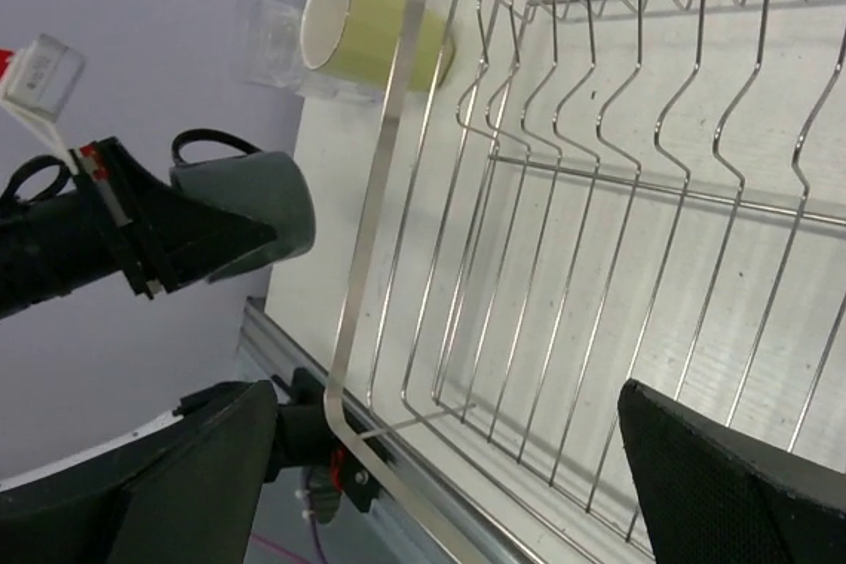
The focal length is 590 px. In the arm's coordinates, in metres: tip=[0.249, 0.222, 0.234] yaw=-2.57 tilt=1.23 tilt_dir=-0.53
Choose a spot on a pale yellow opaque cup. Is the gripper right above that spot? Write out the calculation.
Pale yellow opaque cup: at (352, 20)
Where the gripper would land: (791, 373)
Gap right in the picture: about -0.243 m
Gap up in the picture: about 0.261 m
Picture right, in the arm's axes = (cos(yaw), sin(yaw)) = (cos(-2.57), sin(-2.57)) = (-0.841, -0.541)
Picture up, in the arm's axes = (-sin(yaw), cos(yaw)) = (0.541, -0.841)
Move = gap right * picture right + gap up * picture up = -0.243 * (-0.841, -0.541) + 0.261 * (0.541, -0.841) = (0.346, -0.088) m
New position = tip + move = (0.249, 0.222) + (0.346, -0.088) = (0.595, 0.134) m
Length of the move = sqrt(0.346^2 + (-0.088)^2) = 0.357 m
Lined up (within 0.02 m)? 0.357 >= 0.02, so no
